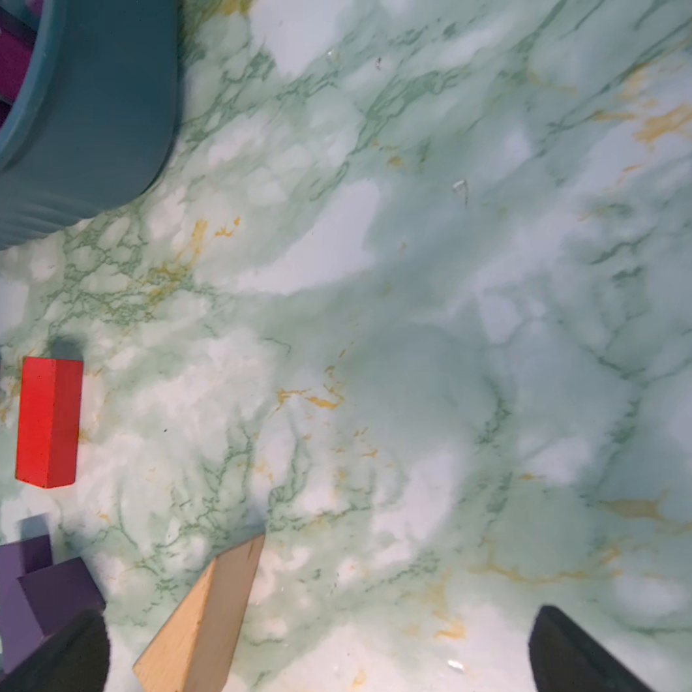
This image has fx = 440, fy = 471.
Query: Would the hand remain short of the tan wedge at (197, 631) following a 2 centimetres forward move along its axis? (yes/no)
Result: yes
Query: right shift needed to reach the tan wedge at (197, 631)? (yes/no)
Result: no
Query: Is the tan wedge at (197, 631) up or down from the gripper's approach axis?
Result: down
